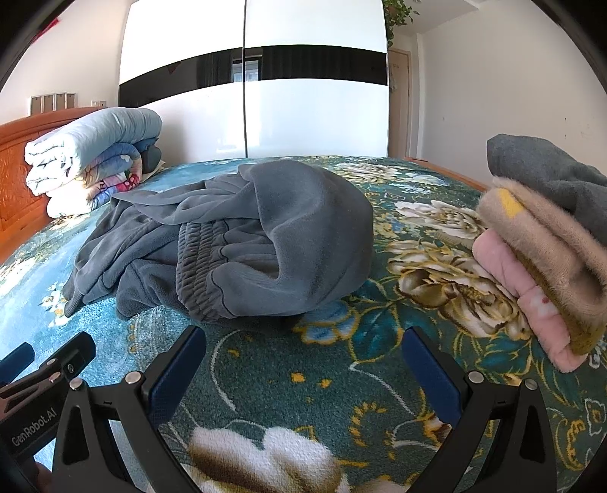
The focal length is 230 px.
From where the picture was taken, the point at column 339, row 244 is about 0.14 m away.
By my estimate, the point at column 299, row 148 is 1.47 m from the camera.
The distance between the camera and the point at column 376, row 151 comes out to 1.49 m.
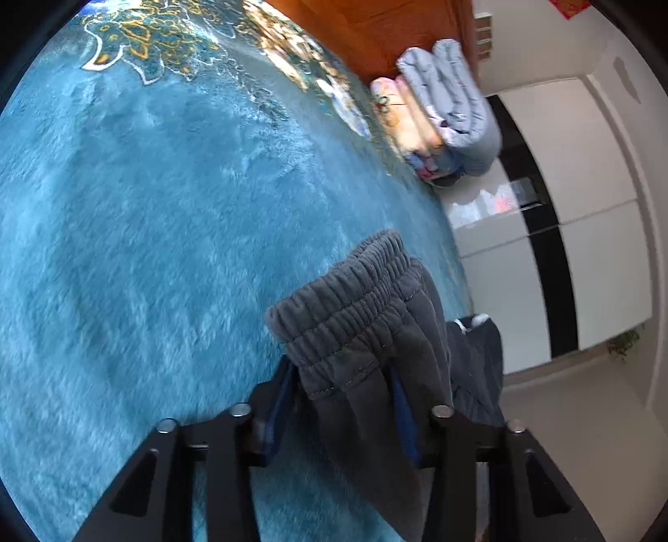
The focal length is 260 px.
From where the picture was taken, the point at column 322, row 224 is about 0.21 m away.
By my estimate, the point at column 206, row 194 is 0.12 m from the camera.
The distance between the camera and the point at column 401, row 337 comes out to 0.12 m.
